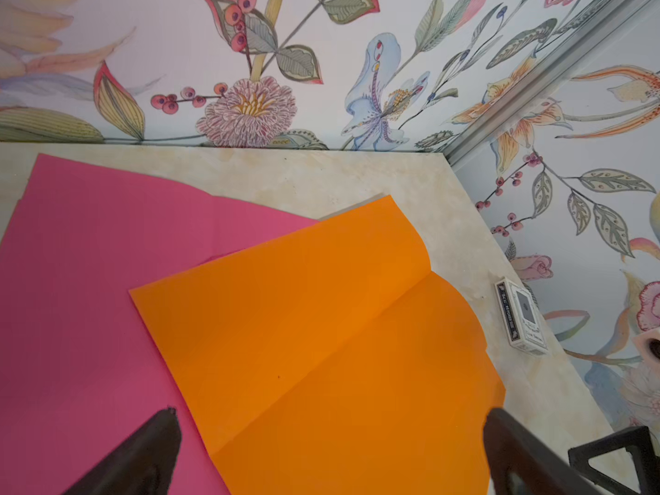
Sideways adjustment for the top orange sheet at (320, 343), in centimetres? left 1.0cm
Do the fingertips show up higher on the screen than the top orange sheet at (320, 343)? no
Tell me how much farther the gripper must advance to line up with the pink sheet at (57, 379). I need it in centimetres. 4.5cm
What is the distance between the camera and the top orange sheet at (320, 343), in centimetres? 24.2cm
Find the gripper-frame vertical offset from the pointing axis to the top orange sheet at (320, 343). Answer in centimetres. down 8.0cm
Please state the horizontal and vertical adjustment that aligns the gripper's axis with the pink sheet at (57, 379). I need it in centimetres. left 13.3cm; down 3.1cm
